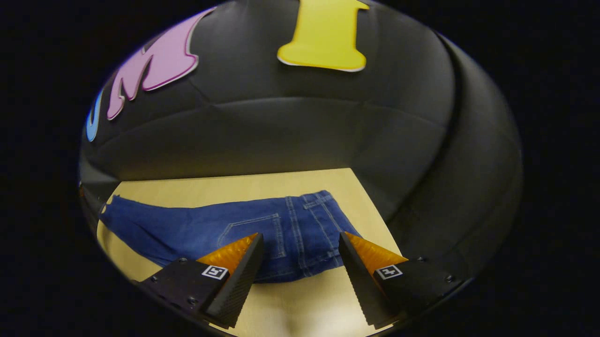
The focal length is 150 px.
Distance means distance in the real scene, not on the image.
Pixel column 236, row 98 lies at a distance from pixel column 176, row 172 of about 28.1cm.
The Euclidean distance from the worktop at pixel column 225, row 185 to pixel column 380, row 206 measures 53.4cm.
The distance separating pixel column 358, row 148 and pixel column 309, row 149 is roughly 11.7cm.
